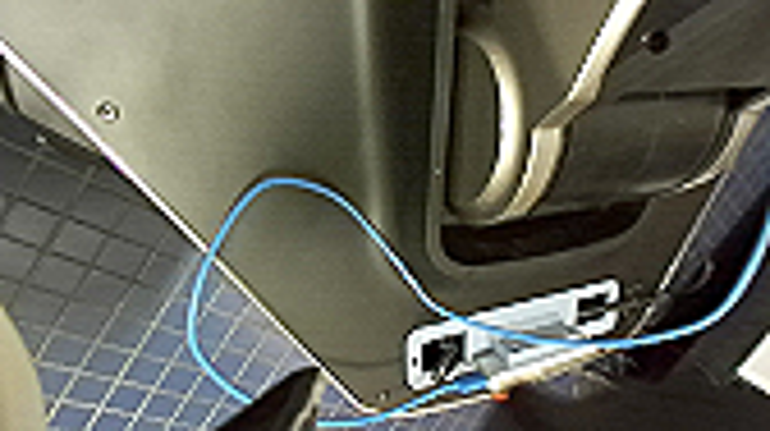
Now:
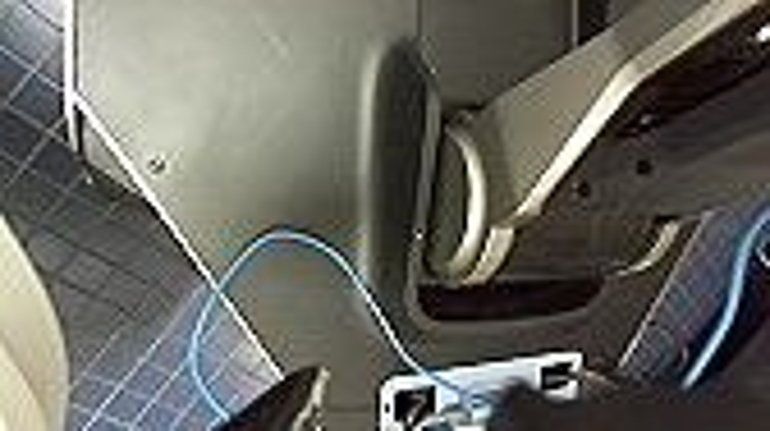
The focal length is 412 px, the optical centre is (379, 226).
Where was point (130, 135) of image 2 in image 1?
[67, 77]
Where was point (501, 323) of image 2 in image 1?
[536, 259]
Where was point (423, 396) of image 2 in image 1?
[452, 345]
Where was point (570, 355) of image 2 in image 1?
[607, 285]
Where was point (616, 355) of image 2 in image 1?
[657, 279]
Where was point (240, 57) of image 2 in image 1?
out of view
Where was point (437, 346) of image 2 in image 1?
[464, 291]
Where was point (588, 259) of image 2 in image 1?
[644, 178]
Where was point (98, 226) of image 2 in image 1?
[80, 193]
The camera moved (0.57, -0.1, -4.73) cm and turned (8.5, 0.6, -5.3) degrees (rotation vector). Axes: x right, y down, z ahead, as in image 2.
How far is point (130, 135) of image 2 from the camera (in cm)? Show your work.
In image 1: (67, 77)
Lens distortion: small
Without the rotation = (67, 77) rotated by (-8.5, -0.6, 5.3) degrees = (86, 115)
Parallax in x = 86 - 130 = -44 px
Pixels from centre = 86 - 379 = -293 px
Depth = (focal length * move right - pixels from centre * move ahead) / parallax = (412 * 0.57 - (-293) * (-4.73)) / (-44) = (234.84 - 1385.89) / (-44) = -1151.05 / (-44) = 26.2 cm
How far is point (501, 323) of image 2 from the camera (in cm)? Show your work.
In image 1: (536, 259)
Lens distortion: small
Without the rotation = (536, 259) rotated by (-8.5, -0.6, 5.3) degrees = (528, 336)
Parallax in x = 528 - 501 = 27 px
Pixels from centre = 528 - 379 = 149 px
Depth = (focal length * move right - pixels from centre * move ahead) / parallax = (412 * 0.57 - 149 * (-4.73)) / 27 = (234.84 - (-704.77)) / 27 = 939.61 / 27 = 34.8 cm
